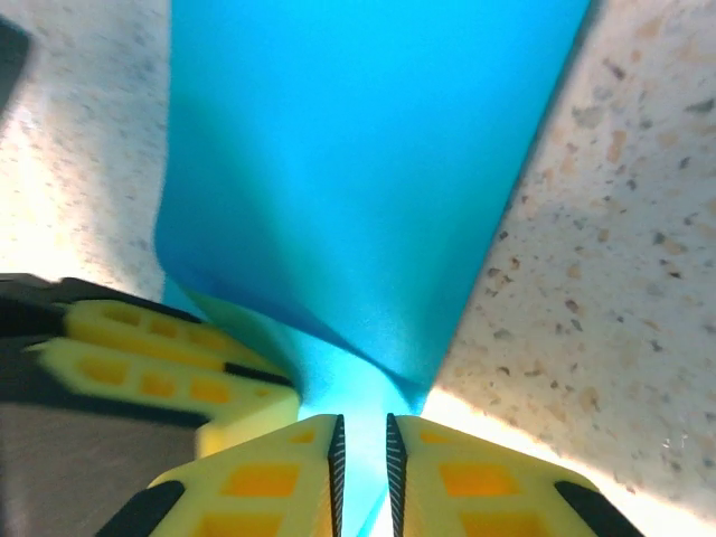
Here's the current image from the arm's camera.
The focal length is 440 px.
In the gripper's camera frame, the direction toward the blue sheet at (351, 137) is up.
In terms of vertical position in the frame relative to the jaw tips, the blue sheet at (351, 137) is further up.
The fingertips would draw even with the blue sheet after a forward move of 3 cm.
